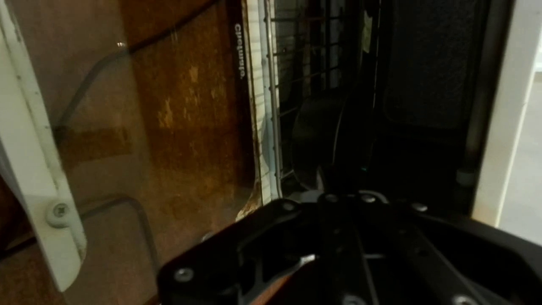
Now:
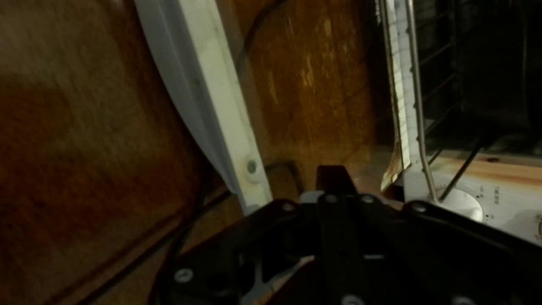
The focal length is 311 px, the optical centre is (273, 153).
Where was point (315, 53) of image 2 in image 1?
[176, 97]
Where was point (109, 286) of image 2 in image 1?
out of view
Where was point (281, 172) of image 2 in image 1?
[123, 211]
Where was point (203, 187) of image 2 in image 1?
[11, 229]
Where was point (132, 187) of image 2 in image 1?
out of view
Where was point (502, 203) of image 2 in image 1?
hidden
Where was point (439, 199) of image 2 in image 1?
hidden
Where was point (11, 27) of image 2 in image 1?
out of view
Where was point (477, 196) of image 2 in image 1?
hidden
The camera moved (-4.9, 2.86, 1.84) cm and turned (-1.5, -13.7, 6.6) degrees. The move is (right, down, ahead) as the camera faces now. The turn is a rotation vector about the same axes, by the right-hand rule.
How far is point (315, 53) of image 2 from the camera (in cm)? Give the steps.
Same point in image 1: (176, 97)
Lens distortion: small
With the camera's turn undone = (176, 97) rotated by (1.5, 13.7, -6.6) degrees = (247, 98)
Disparity in x = 247 - 315 = -68 px
Pixels from centre = 247 - 273 = -26 px
Depth = (focal length * move right - pixels from centre * move ahead) / disparity = (311 * (-4.9) - (-26) * 1.84) / (-68) = (-1523.9 - (-47.84)) / (-68) = -1476.06 / (-68) = 21.7 cm
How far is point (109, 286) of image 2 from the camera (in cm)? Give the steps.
Same point in image 1: out of view, so can't triangulate
Estimated depth ≈ 14.1 cm
